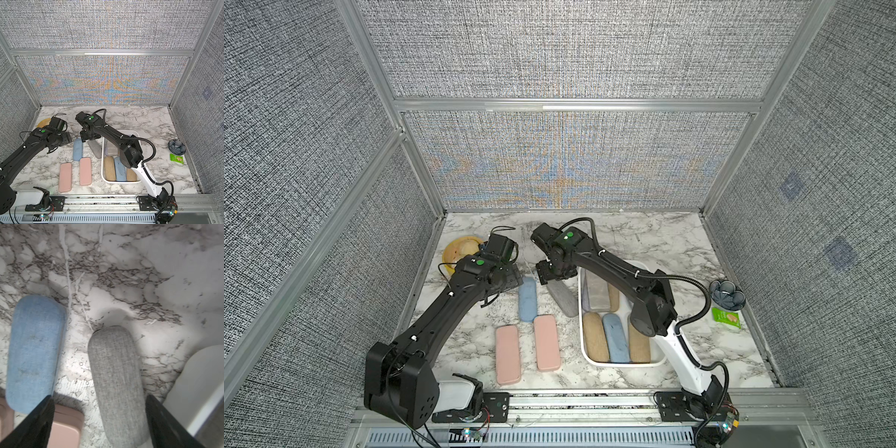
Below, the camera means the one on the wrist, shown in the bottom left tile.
Which is the shorter reach from the fingertips, the storage box seen at (206, 371) or the grey case seen at (116, 375)? The grey case.
